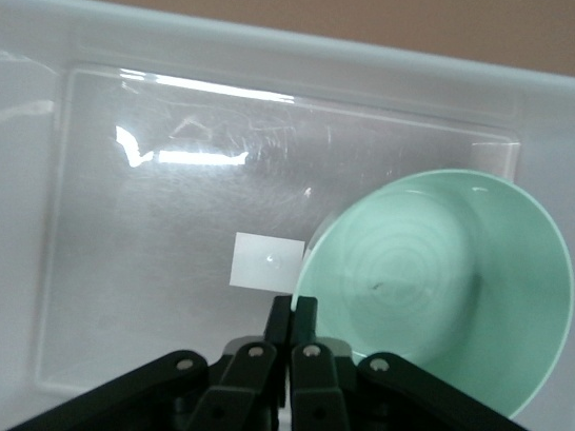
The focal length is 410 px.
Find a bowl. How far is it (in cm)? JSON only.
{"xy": [441, 282], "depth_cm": 21.7}
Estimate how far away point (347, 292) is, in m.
0.21
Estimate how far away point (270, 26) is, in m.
0.26
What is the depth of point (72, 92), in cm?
25.5
